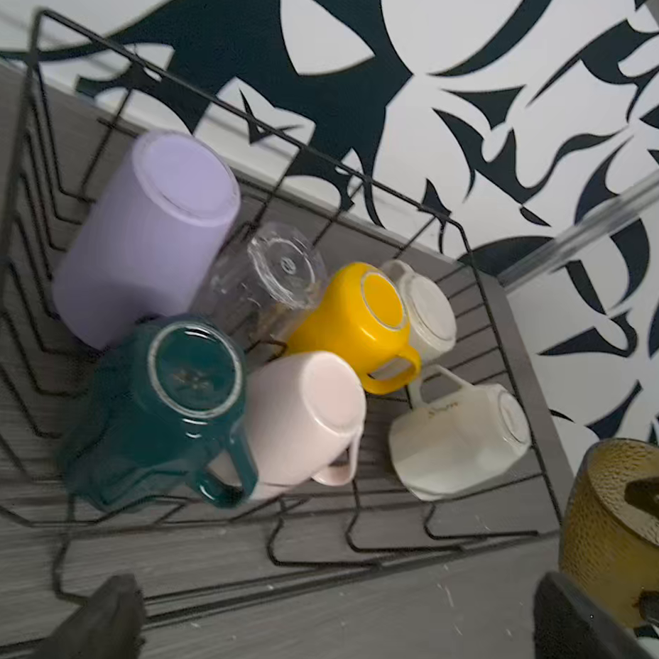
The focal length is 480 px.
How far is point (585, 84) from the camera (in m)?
0.597
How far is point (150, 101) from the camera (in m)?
0.493
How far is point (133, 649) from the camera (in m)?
0.093
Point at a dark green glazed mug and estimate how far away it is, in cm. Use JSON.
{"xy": [161, 405], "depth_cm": 21.2}
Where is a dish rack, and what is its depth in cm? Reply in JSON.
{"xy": [317, 538], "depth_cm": 39.7}
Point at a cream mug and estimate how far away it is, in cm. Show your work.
Position in the image: (303, 396)
Edge pixels: (298, 354), (311, 478)
Span in pixels = sqrt((311 - 298)^2 + (478 - 354)^2) = 125 px
True span ≈ 7.6 cm
Depth = focal length * true span / span in pixels = 480 * 7.6 / 125 = 29.2 cm
